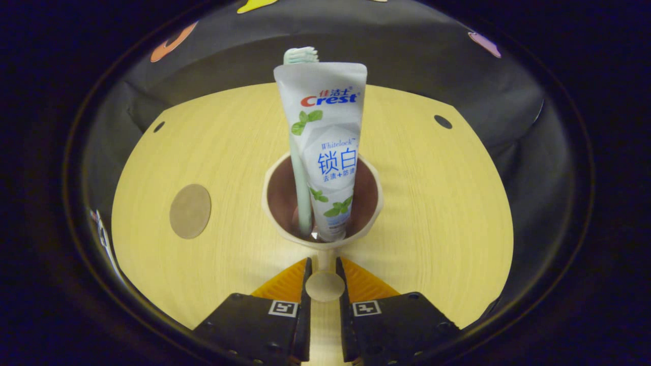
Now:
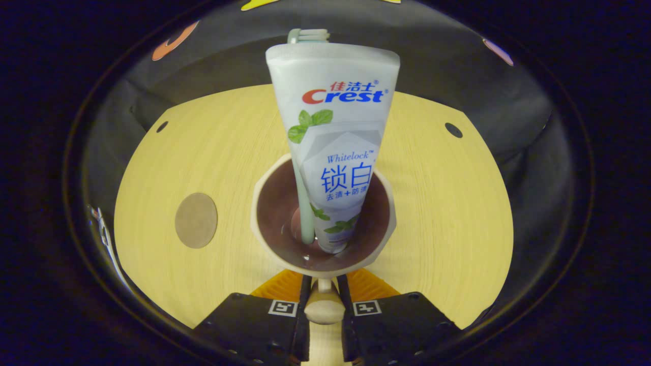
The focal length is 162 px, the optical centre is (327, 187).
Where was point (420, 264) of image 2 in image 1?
[416, 250]
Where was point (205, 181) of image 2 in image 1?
[201, 174]
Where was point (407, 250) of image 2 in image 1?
[401, 235]
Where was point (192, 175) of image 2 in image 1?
[188, 169]
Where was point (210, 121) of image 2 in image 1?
[206, 120]
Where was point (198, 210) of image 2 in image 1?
[193, 202]
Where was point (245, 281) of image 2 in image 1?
[237, 271]
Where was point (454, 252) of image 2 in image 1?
[451, 238]
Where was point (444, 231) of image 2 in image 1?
[439, 217]
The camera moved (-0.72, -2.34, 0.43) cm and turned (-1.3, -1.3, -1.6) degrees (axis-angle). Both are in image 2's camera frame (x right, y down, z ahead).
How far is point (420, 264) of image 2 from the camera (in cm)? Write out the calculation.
Match in image 1: (416, 250)
Lens distortion: too large to triangulate
Depth ≈ 16.1 cm
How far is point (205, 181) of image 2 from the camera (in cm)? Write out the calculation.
Match in image 1: (201, 174)
Lens distortion: too large to triangulate
Depth ≈ 20.2 cm
